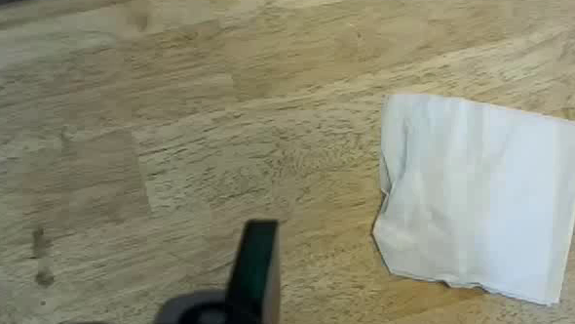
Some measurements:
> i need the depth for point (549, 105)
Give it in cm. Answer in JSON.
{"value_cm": 54.7}
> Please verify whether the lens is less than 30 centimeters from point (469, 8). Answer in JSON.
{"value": false}
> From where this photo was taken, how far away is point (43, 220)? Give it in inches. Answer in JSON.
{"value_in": 21.4}
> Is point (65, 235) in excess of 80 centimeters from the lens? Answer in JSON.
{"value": false}
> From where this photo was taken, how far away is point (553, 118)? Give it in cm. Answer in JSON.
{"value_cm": 54.6}
